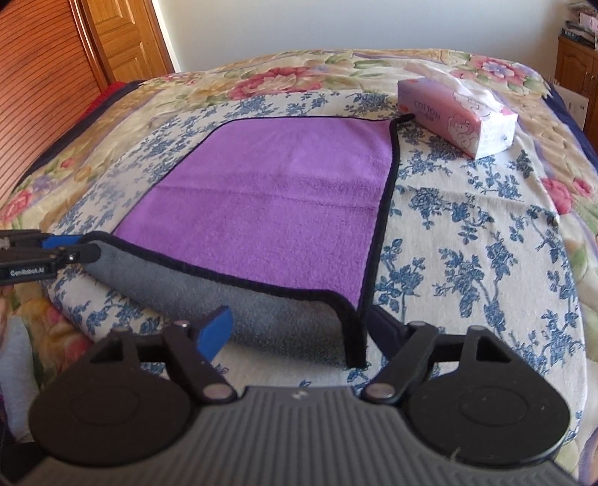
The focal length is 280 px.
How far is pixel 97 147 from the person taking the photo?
1.851 feet

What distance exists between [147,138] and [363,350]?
22.50 inches

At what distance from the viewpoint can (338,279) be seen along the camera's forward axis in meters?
0.196

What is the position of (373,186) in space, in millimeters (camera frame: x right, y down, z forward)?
(68, -55, 251)

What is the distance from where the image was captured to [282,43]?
1.368 m

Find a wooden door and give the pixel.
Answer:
[56,74]

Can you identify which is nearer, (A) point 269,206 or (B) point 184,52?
(A) point 269,206

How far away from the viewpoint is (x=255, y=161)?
1.055 feet

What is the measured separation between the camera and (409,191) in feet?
0.818

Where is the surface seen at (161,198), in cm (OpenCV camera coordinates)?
(-17.0, -5.7, 30.5)

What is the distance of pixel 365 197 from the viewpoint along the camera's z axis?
0.246 metres

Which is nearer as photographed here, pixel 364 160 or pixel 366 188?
pixel 366 188

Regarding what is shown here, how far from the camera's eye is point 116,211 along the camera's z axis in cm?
31.9

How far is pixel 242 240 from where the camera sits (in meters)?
0.237

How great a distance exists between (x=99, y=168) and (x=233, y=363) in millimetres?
599

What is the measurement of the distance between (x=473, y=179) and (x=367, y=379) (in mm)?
237

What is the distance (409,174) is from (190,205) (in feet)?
0.782
